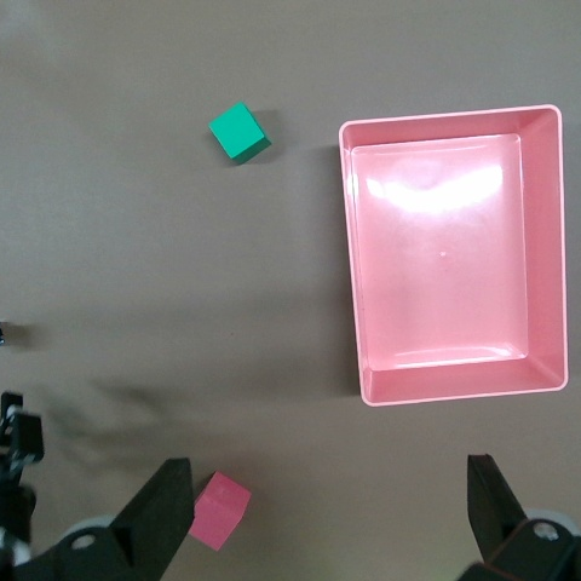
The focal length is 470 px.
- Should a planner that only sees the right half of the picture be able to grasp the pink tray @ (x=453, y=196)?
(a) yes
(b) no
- a
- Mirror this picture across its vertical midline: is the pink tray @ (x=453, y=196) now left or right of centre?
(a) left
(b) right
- a
